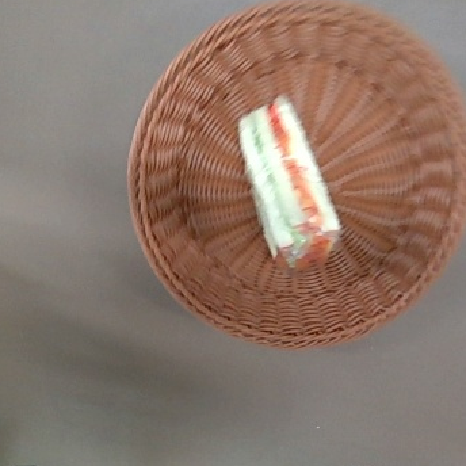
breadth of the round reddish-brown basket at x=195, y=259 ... 0.29 m.
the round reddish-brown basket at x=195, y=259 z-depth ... 0.51 m.
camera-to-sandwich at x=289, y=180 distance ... 0.41 m.
